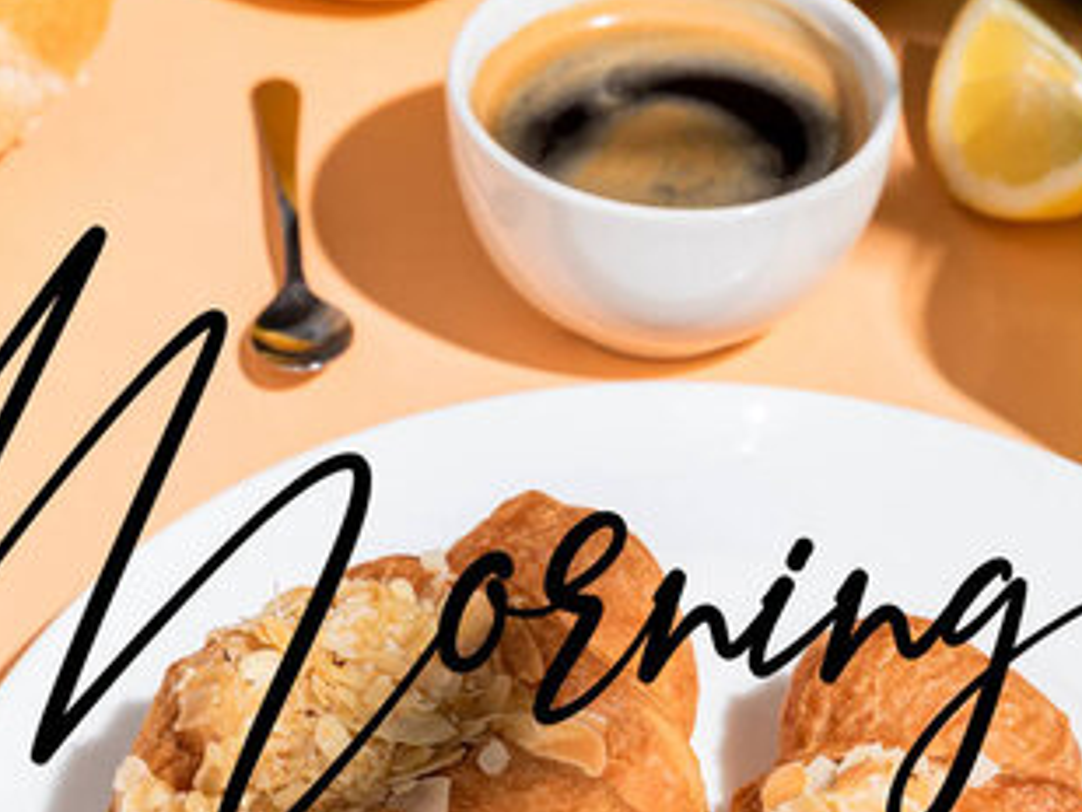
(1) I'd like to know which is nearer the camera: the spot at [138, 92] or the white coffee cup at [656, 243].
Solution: white coffee cup at [656, 243]
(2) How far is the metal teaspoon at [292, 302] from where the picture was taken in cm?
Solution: 65.1
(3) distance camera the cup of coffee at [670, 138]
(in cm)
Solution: 64.0
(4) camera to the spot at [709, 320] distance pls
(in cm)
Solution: 62.3
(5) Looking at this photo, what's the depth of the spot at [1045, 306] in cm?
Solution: 65.5
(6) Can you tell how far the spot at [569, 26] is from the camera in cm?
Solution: 65.2
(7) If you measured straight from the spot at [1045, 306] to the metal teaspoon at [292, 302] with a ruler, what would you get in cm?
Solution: 15.8
